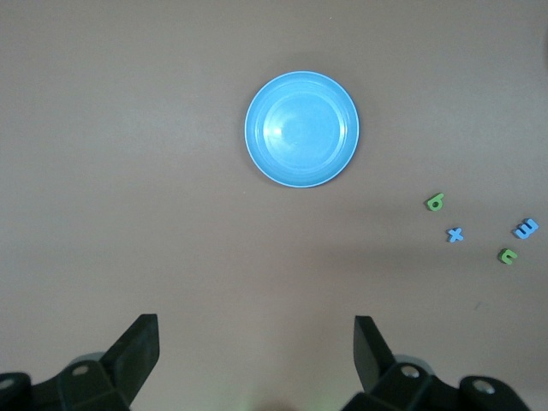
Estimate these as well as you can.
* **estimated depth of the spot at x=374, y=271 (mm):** 633
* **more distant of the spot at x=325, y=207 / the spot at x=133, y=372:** spot at x=325, y=207
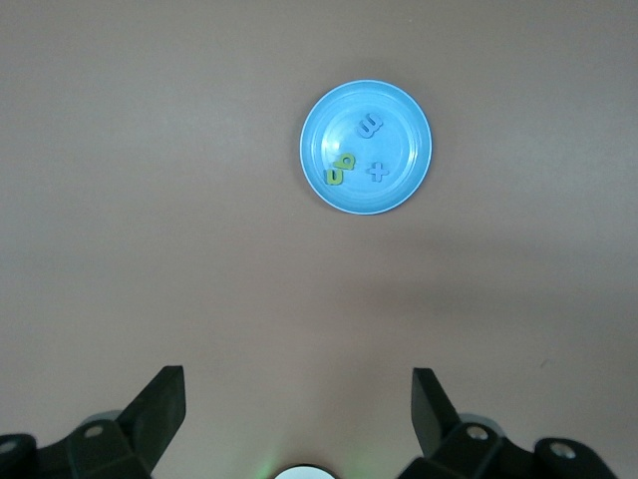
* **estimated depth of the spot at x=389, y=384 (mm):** 673
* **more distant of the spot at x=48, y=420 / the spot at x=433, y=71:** spot at x=48, y=420
